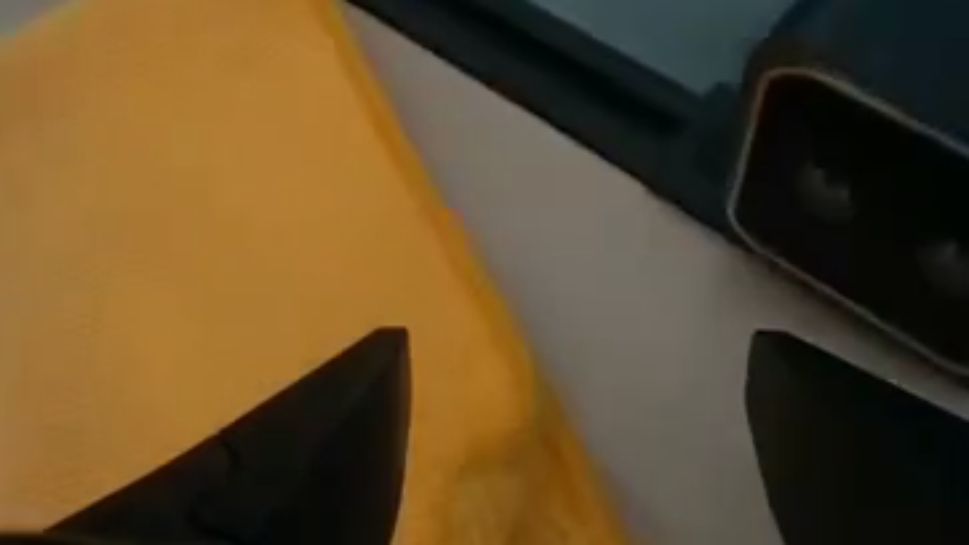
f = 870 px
1. Relative to where the hand is now, is the cloth at (105, 228) left or right?
left
2. How far is the cloth at (105, 228) in front of your fingers, counting only the direction they point? (Unit: millimeters) Number only.
64
